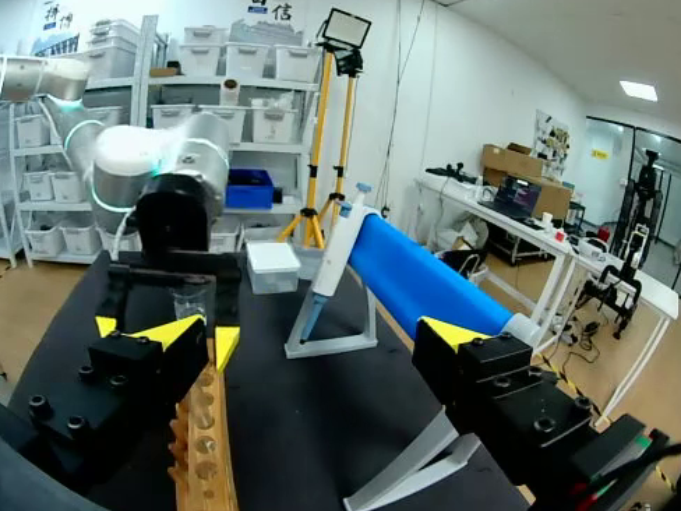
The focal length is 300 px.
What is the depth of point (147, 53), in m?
1.418
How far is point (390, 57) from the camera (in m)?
2.334
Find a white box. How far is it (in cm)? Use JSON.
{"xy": [274, 267], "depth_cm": 61.8}
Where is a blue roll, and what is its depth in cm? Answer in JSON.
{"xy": [410, 281], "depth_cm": 24.9}
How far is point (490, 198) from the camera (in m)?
1.956
